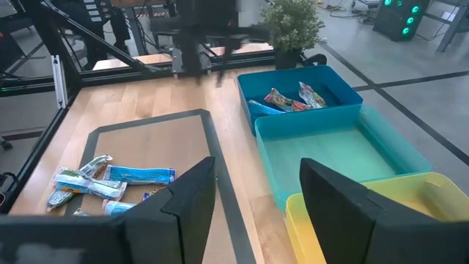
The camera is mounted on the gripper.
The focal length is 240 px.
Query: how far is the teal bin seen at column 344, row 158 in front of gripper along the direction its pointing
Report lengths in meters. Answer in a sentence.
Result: Looking down the gripper's axis, the fingertips are behind the teal bin seen at column 344, row 158 by 0.331 meters.
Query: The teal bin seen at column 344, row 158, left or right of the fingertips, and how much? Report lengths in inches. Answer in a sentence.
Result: Lining my fingers up with the teal bin seen at column 344, row 158 takes a sideways move of 8.4 inches to the right.
